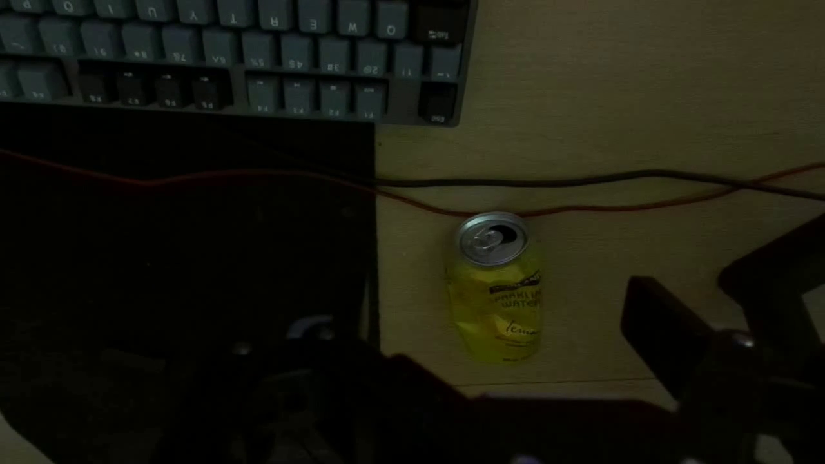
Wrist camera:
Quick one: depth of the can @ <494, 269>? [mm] Somewhere near 326 millimeters.
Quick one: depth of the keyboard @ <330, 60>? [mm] Somewhere near 262 millimeters.
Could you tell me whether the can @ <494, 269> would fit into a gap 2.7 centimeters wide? No.
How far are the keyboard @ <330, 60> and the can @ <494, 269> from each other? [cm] Around 17.0 centimeters, point to point.
